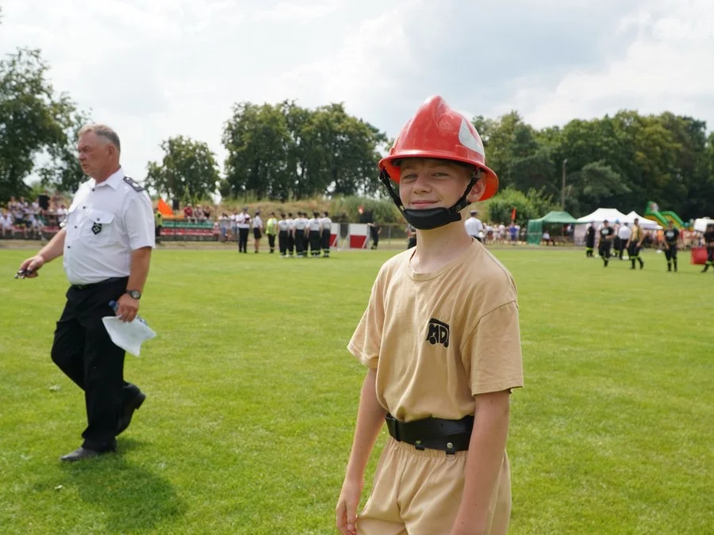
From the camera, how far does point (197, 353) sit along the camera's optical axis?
7.91 meters

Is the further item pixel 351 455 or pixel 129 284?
pixel 129 284

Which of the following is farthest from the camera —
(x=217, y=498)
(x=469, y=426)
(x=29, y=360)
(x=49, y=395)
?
(x=29, y=360)

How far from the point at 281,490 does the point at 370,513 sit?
2.10 m

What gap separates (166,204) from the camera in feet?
139

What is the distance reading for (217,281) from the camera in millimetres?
16491

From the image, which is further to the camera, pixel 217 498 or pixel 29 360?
pixel 29 360

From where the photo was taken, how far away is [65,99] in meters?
46.9

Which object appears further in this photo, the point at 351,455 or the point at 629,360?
the point at 629,360

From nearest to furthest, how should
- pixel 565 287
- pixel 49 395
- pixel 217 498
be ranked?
pixel 217 498 → pixel 49 395 → pixel 565 287

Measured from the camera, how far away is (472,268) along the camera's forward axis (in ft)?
6.45

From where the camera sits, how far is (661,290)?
16.9 m

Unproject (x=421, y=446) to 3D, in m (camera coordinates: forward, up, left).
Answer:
(2.07, -0.52, -0.19)

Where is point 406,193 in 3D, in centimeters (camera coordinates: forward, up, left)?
(209, 22, -15)

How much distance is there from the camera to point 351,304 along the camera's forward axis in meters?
12.6

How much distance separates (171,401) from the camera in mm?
5950

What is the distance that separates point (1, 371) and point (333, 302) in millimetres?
6745

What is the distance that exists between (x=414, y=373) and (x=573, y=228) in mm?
62251

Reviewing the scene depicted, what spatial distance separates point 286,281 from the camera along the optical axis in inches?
668

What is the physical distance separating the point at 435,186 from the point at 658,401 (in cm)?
508

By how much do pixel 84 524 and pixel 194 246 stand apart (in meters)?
33.9

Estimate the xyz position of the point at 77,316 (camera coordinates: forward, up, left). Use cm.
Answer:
(466, -32, 181)

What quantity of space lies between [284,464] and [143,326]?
4.25 feet
